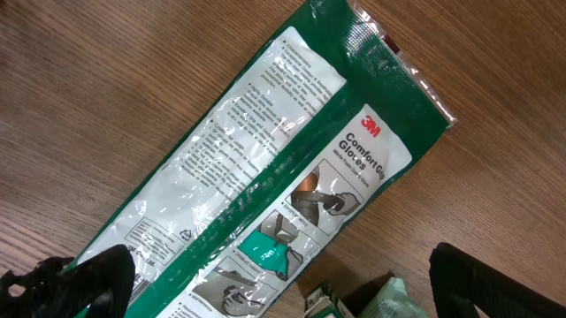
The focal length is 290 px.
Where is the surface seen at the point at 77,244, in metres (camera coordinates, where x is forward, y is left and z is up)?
(0.201, 0.147, -0.060)

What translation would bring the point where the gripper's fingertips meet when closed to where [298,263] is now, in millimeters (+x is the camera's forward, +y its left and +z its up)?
(117, -11, -44)

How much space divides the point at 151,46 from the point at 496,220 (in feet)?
1.011

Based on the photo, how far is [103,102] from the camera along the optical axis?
0.606 feet

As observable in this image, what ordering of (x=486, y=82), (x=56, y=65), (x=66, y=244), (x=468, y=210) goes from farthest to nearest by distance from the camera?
(x=468, y=210) > (x=486, y=82) > (x=66, y=244) > (x=56, y=65)

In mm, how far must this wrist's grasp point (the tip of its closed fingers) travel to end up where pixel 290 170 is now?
101

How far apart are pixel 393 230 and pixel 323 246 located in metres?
0.066

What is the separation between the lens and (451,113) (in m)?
0.223

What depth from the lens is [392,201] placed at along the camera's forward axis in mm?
232

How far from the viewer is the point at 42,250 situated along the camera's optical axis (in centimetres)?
19.9

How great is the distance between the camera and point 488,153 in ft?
0.773

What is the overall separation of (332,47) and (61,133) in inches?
7.34

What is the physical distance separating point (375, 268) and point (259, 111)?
16.5 centimetres

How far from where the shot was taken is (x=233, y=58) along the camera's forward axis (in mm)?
191

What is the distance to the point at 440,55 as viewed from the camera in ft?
0.696

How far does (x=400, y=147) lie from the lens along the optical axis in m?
0.206

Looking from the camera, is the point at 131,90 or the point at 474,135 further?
the point at 474,135

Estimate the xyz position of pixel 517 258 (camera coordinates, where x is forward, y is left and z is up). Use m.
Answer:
(0.264, -0.217, -0.092)

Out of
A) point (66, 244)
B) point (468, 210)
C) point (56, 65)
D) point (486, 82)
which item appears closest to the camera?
point (56, 65)

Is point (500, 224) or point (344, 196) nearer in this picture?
point (344, 196)

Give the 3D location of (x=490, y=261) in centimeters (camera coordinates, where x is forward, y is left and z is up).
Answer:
(26.0, -18.9, -9.4)

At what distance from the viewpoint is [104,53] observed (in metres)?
0.179

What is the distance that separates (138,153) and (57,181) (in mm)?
56

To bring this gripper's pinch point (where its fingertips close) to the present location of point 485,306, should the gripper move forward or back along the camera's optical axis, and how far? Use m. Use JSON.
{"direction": "back", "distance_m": 0.026}

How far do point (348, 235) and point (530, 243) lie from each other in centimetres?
17.8

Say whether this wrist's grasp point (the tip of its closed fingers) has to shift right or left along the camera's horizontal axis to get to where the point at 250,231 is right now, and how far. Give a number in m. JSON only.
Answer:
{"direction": "left", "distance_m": 0.022}
